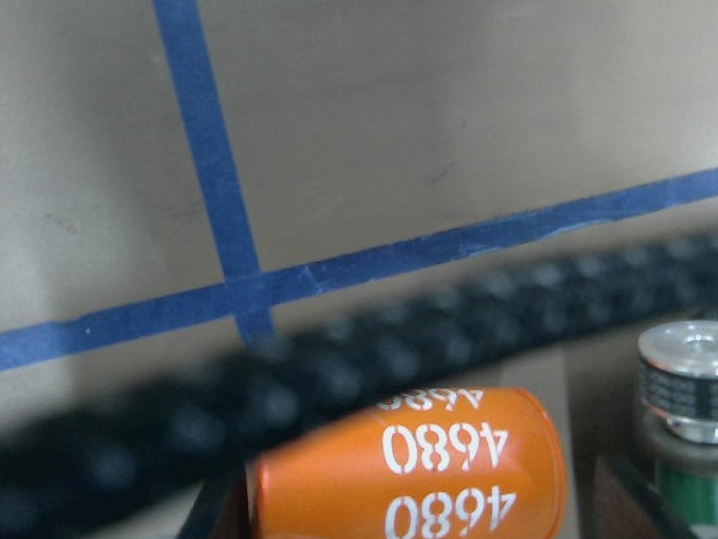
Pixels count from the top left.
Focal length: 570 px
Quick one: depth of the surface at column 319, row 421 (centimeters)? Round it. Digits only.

15

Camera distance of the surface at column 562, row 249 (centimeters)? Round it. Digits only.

18

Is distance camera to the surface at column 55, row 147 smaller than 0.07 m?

no

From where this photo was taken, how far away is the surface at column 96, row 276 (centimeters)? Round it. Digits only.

15

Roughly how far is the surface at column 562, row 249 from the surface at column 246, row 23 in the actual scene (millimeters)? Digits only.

116

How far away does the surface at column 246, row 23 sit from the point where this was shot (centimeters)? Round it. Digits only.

15

